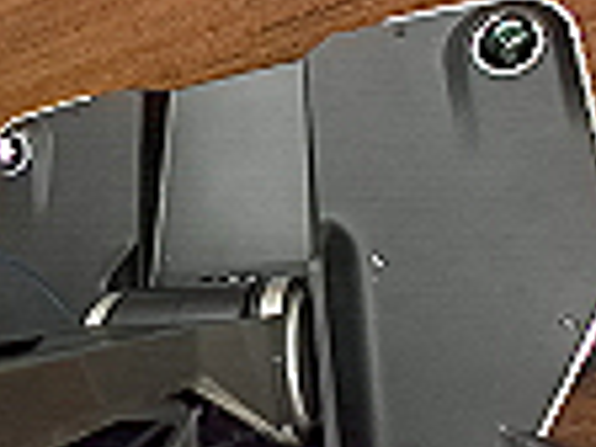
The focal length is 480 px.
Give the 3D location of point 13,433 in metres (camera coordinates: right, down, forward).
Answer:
(-0.092, 0.068, 0.150)

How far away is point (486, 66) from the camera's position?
41.1 cm

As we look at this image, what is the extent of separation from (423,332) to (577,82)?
0.771ft

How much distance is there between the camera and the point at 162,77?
58.6cm

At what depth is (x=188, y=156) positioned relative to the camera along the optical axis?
0.533m

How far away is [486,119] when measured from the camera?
1.342ft

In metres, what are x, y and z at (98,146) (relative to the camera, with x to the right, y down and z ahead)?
(-0.226, -0.087, 0.535)

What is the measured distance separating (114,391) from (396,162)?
1.011ft

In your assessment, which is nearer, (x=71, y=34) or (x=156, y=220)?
(x=156, y=220)

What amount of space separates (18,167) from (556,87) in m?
0.559

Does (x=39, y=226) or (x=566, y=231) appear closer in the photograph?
(x=566, y=231)

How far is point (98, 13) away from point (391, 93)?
61.4 cm

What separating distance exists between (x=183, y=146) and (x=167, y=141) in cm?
2.3

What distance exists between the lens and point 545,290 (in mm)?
374

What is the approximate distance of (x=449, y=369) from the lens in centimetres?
38.2

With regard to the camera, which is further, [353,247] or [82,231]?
[82,231]

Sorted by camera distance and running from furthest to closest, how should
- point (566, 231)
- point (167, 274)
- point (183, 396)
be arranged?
point (167, 274)
point (566, 231)
point (183, 396)

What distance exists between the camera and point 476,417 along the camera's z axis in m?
0.374

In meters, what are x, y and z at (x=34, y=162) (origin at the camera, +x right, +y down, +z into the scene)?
(-0.310, -0.072, 0.552)

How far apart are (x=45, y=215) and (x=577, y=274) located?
527mm

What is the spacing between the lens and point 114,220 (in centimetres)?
50.5

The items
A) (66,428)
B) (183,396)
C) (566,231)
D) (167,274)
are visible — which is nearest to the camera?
(66,428)

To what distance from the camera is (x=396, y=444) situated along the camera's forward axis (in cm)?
38.4
